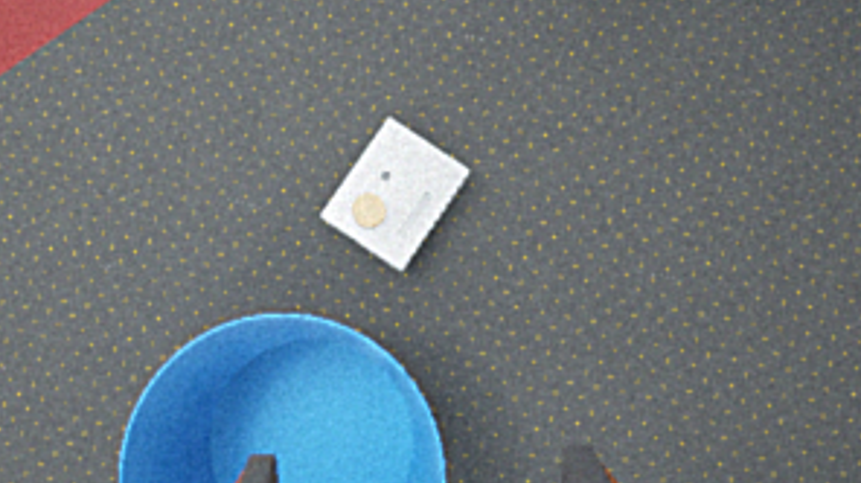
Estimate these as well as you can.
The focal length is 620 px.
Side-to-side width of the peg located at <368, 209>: 0.8 inches
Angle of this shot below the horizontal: 82°
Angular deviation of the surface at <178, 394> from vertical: 8°
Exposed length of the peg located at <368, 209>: 0.3 inches
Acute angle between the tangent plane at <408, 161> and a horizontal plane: 1°
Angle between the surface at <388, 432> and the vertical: 90°
